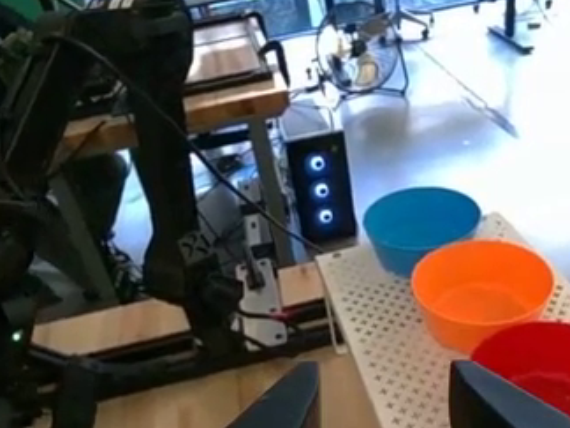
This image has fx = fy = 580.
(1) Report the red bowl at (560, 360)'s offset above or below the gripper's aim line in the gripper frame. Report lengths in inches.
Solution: Down by 5.7 in.
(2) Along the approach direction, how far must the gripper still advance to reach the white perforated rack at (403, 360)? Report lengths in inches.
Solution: 13.4 in.
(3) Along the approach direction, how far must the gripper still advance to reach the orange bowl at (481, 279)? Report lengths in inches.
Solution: 15.7 in.
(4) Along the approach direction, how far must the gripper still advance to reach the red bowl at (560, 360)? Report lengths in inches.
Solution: 11.6 in.
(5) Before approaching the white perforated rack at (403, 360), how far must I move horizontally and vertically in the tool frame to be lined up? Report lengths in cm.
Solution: Right by 4.0 cm, then down by 16.9 cm.
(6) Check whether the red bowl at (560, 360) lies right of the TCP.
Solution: Yes.
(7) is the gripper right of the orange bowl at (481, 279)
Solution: No.
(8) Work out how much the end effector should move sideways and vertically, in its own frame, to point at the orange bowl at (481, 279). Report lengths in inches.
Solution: Right by 4.5 in, then down by 4.6 in.
